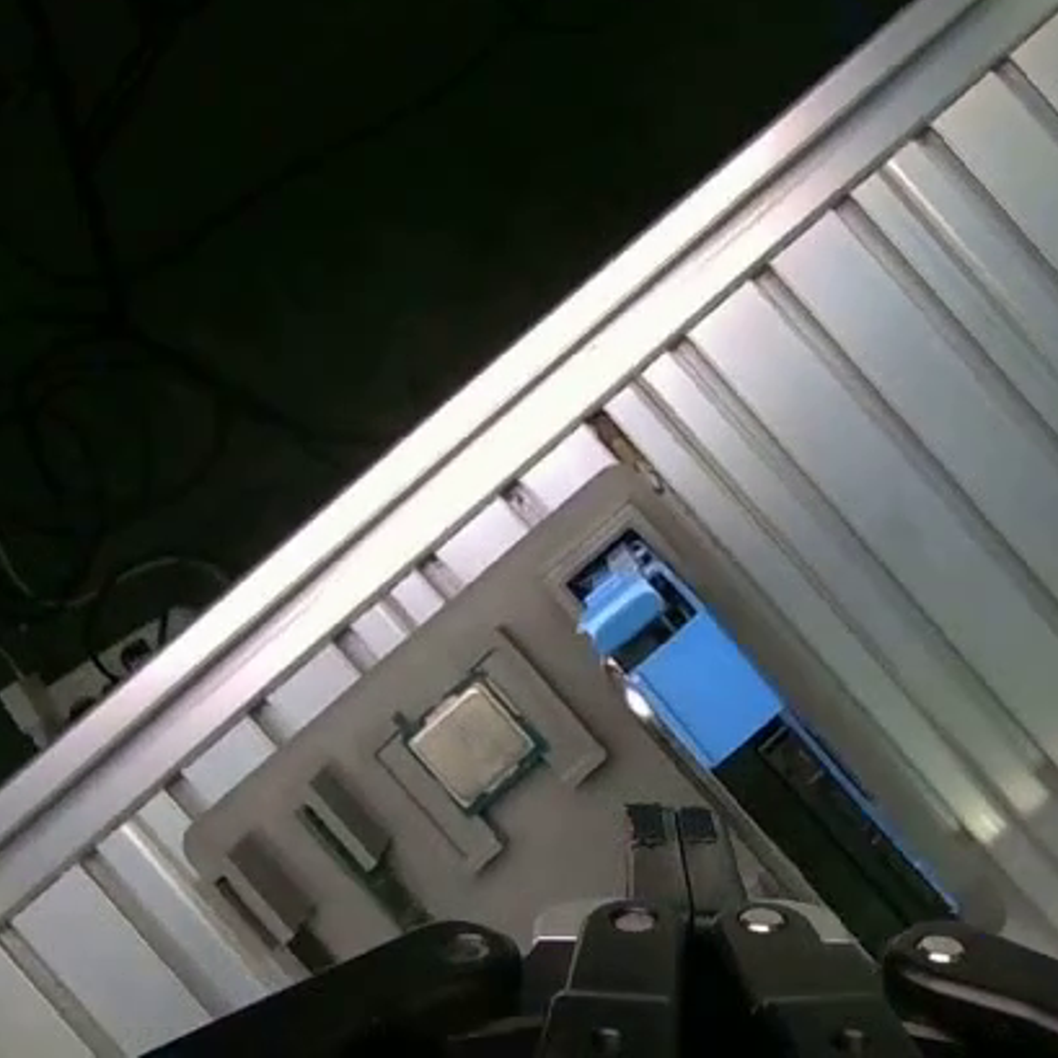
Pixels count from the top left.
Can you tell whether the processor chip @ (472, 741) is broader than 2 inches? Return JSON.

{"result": false}

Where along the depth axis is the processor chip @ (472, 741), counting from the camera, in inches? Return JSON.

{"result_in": 13.6}

